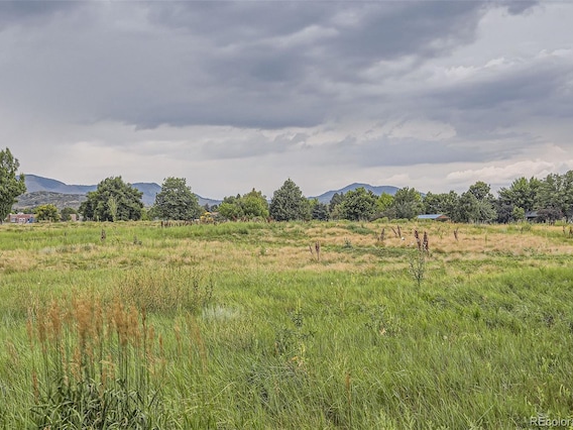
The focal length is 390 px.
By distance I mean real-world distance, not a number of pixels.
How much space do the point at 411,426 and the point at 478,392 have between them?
94 centimetres

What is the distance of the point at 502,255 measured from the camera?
1644 cm

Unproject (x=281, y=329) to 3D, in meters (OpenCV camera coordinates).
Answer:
(-0.06, 1.39, 4.68)

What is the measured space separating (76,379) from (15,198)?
80.3 meters

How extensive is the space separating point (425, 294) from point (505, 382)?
13.3 feet

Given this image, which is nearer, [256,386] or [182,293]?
[256,386]

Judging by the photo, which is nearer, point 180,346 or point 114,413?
point 114,413

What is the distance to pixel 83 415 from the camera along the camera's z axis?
2.51 metres

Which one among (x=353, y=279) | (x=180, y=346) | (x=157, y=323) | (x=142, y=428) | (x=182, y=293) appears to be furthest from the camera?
(x=353, y=279)

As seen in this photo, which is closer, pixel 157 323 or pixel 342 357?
pixel 342 357

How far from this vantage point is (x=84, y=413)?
8.41ft

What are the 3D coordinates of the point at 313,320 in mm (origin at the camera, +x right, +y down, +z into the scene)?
(386, 1542, 5642)

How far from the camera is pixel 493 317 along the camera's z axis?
5.78 metres

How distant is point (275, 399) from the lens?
313cm

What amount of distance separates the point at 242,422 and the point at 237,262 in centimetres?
1195

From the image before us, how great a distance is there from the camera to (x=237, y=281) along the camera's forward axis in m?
9.54

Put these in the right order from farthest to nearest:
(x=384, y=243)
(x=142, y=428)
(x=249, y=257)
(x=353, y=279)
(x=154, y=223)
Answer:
(x=154, y=223), (x=384, y=243), (x=249, y=257), (x=353, y=279), (x=142, y=428)

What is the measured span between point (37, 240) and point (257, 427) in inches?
978

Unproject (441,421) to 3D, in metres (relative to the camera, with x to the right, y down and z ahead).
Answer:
(1.15, 1.54, 2.92)

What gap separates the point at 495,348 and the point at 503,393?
112 centimetres

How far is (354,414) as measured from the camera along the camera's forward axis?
9.76ft

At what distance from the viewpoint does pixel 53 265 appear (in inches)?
525

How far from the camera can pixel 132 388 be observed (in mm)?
3047
